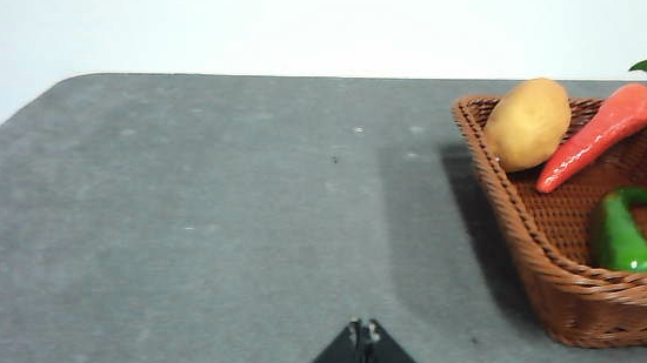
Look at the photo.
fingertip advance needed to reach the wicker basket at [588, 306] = 0.128 metres
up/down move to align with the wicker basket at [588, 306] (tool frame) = 0.061 metres down
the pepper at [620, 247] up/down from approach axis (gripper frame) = 0.053 metres down
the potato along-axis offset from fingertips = 0.312 metres
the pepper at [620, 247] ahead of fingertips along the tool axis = 0.188 metres
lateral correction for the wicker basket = 0.115 metres to the right
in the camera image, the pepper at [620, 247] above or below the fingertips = above
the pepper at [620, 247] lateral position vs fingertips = 0.156 metres to the right
